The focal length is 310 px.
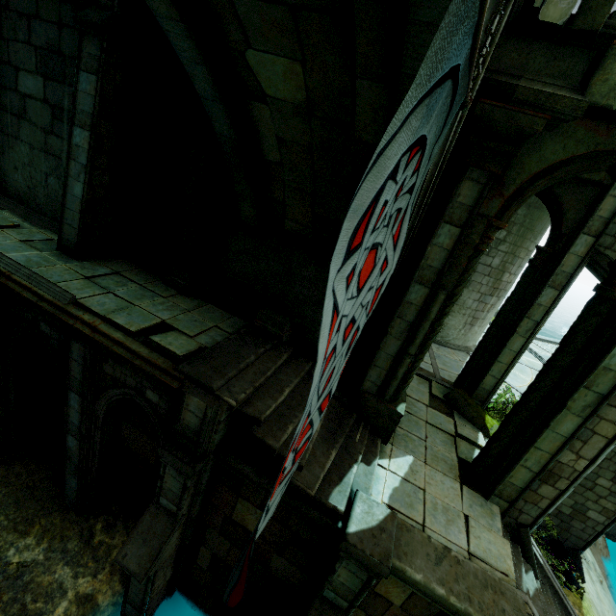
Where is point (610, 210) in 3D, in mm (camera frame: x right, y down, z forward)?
(7571, -2443, 7703)

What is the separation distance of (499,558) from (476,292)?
10425 millimetres

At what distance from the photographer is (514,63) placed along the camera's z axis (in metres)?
4.74

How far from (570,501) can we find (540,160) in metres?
11.0

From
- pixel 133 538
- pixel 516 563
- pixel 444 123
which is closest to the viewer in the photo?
pixel 444 123

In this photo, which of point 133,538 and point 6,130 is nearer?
point 133,538

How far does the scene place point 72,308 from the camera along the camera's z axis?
6117 mm

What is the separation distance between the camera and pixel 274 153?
555 centimetres

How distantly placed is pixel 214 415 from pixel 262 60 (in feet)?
17.3

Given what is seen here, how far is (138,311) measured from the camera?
6742 mm

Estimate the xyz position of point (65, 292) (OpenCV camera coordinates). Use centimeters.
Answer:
(-496, -33, 631)

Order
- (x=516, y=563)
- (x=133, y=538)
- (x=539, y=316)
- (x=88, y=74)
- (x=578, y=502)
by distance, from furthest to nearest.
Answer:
1. (x=578, y=502)
2. (x=539, y=316)
3. (x=88, y=74)
4. (x=516, y=563)
5. (x=133, y=538)

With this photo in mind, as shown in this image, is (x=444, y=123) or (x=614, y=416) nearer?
(x=444, y=123)

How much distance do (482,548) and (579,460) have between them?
249 cm

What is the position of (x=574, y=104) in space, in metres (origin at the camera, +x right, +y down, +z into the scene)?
(3.85, -2.95, 4.46)

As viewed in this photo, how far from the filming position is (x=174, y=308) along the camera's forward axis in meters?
7.35

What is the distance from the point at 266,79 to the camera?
423cm

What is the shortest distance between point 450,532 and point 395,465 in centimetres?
143

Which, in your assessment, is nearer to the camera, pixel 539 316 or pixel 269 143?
pixel 269 143

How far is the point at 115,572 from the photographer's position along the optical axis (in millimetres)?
7352

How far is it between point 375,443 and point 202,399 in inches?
157

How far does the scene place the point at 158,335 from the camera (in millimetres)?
6031

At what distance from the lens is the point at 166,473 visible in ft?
18.5
